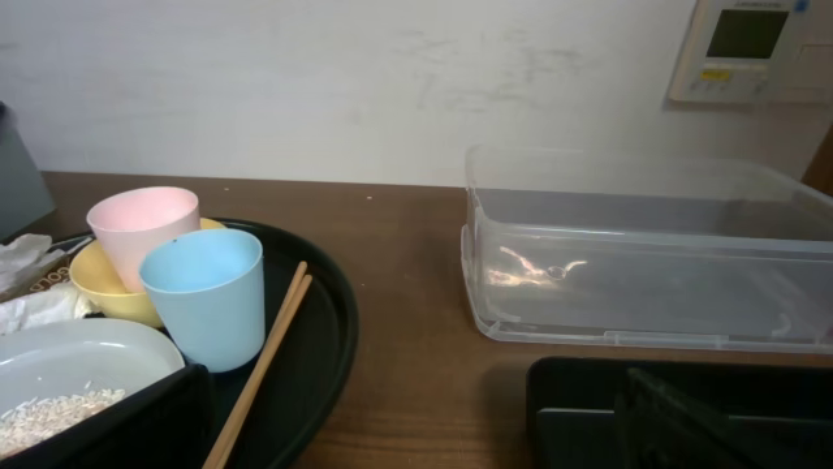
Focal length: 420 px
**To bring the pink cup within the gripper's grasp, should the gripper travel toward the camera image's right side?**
No

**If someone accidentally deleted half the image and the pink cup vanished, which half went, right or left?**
Left

